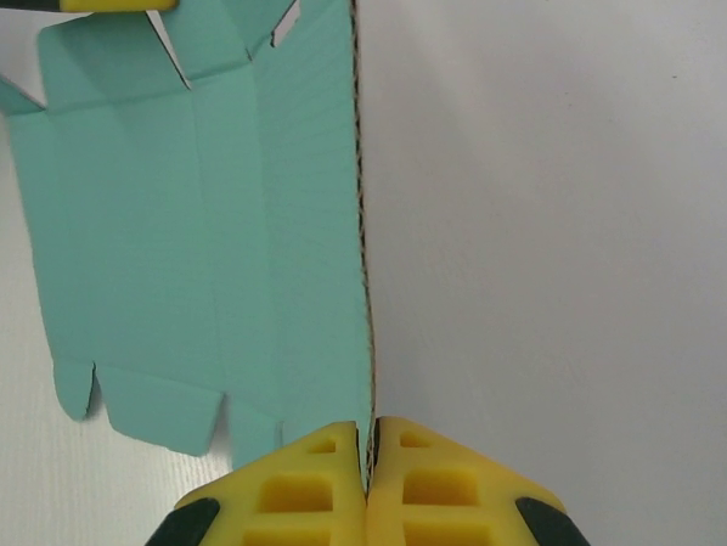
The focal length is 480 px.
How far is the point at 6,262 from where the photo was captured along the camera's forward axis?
32.6 cm

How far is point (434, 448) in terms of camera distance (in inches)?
3.12

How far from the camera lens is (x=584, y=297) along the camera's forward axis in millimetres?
256

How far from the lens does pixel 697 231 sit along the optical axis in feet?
0.85

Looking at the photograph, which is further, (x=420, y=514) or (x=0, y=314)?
(x=0, y=314)

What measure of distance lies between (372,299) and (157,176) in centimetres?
13.1

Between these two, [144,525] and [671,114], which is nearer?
[144,525]

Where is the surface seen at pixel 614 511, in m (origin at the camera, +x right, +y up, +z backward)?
(0.115, -0.109, -0.216)

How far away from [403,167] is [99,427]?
0.782ft

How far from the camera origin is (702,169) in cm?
27.1

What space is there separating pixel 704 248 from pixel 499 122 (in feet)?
0.46

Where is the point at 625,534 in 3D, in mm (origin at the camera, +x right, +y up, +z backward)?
(117, -117, -212)

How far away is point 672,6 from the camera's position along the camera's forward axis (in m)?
0.31

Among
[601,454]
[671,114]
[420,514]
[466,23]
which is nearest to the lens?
[420,514]

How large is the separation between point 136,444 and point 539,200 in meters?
0.27

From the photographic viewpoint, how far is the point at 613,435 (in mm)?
228

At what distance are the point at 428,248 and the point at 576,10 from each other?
0.21 metres

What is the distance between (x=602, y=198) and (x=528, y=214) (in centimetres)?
4.3

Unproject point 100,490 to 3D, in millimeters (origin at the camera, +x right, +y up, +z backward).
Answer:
(-141, -117, -253)

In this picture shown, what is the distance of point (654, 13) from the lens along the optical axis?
1.032ft

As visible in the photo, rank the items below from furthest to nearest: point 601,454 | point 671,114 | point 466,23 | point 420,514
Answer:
point 466,23
point 671,114
point 601,454
point 420,514

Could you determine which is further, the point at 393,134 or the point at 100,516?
the point at 393,134

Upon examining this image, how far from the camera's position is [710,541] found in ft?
0.68
